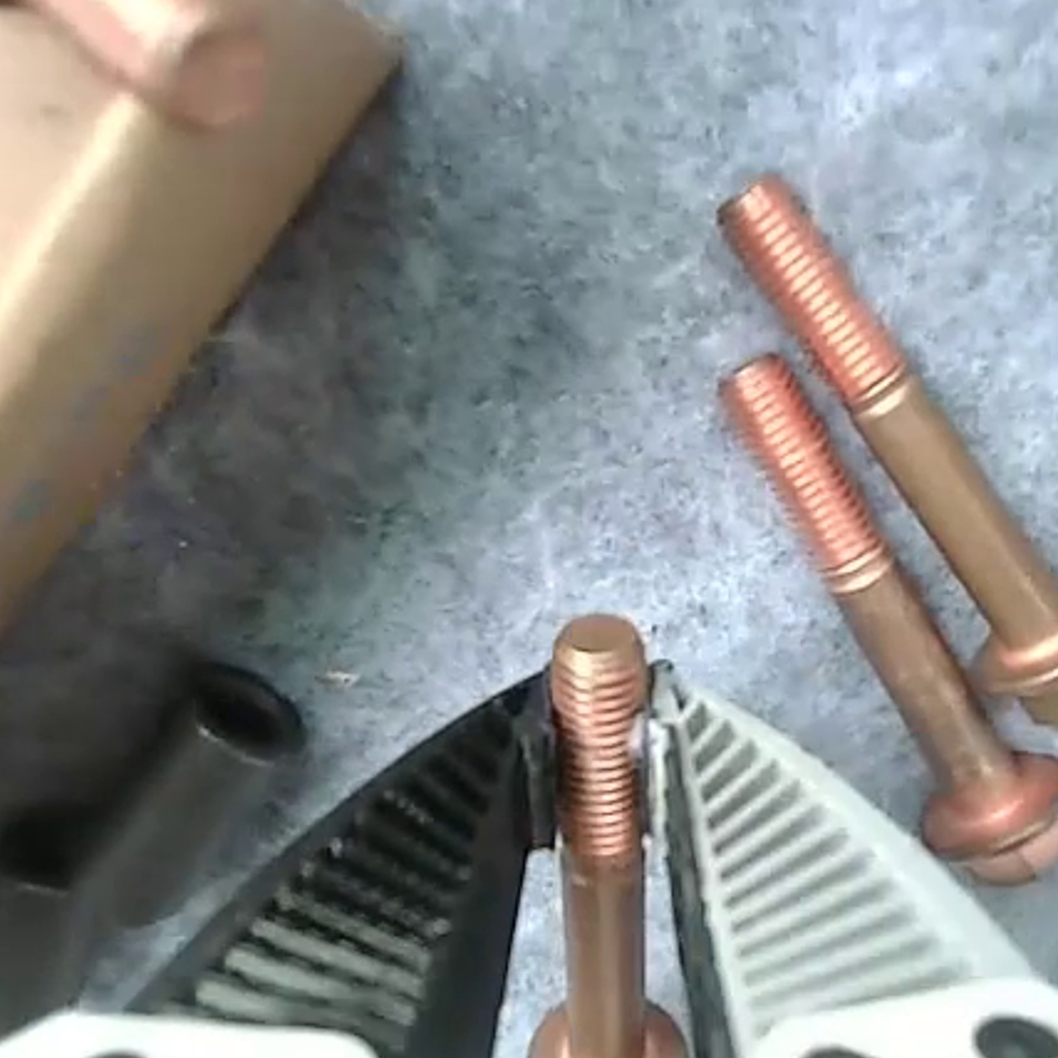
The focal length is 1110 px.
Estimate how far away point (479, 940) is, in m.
0.10
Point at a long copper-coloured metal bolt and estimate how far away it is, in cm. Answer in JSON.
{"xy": [1054, 652], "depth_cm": 13.6}
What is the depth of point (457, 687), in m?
0.16
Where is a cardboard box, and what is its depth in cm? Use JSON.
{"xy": [45, 241], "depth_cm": 8.5}
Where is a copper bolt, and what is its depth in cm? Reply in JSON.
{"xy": [992, 813], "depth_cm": 14.5}
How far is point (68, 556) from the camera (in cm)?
15.2
